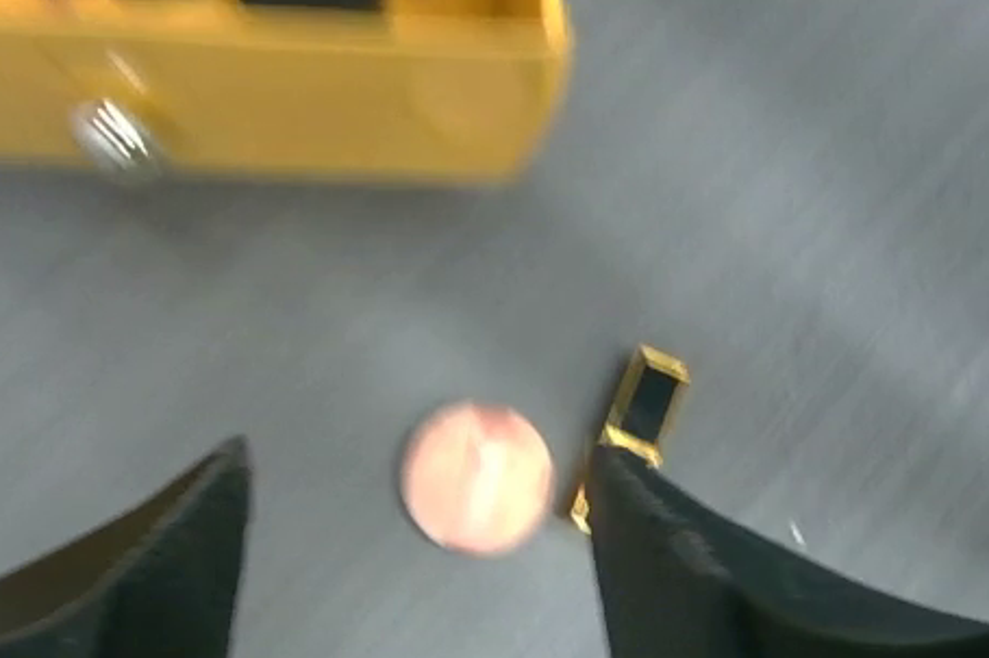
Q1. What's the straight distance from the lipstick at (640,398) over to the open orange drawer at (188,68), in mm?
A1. 209 millimetres

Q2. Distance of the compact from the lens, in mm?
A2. 333 millimetres

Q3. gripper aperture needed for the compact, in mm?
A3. 62 millimetres

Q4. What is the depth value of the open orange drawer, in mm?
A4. 203 millimetres

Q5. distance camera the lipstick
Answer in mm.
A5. 335 millimetres

